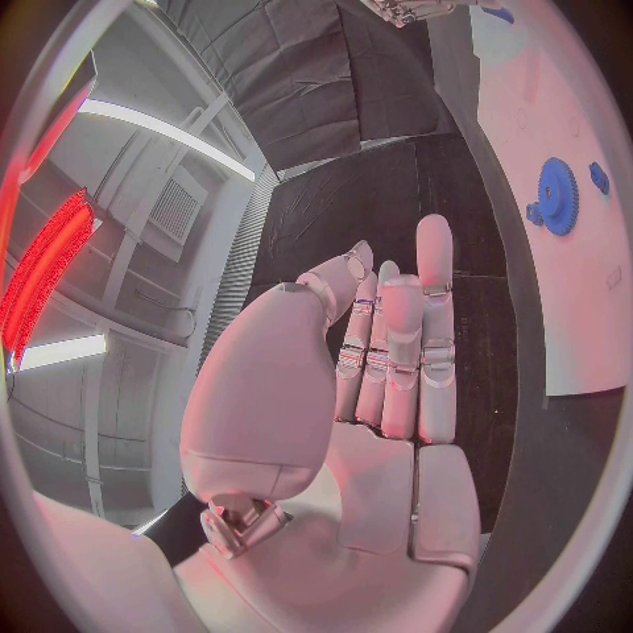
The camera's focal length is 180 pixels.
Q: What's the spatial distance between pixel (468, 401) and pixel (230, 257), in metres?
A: 1.763 metres
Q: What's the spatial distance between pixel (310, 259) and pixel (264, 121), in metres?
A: 0.937 metres
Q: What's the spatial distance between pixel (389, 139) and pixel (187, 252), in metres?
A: 2.230 metres
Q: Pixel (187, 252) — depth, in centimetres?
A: 173.9 centimetres
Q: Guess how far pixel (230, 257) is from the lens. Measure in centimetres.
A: 143.3 centimetres
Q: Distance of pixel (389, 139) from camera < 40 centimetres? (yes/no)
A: no
